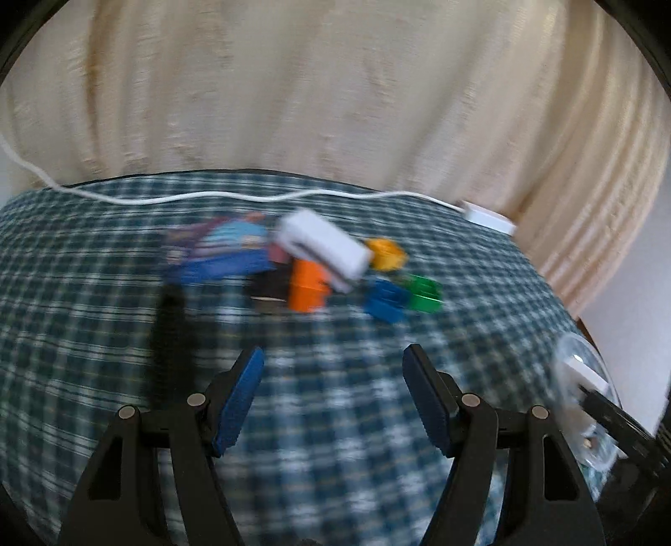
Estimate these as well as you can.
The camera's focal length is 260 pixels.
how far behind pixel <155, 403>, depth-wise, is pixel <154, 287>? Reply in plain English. by 63 mm
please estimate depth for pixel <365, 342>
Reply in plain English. The camera is 211 mm from pixel <365, 342>.
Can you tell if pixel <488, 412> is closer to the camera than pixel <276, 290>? yes
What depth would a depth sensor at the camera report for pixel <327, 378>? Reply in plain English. It's roughly 179 mm from the lens.
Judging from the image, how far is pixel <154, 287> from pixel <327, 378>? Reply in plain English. Straight line: 168 mm.
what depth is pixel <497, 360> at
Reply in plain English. About 229 mm.
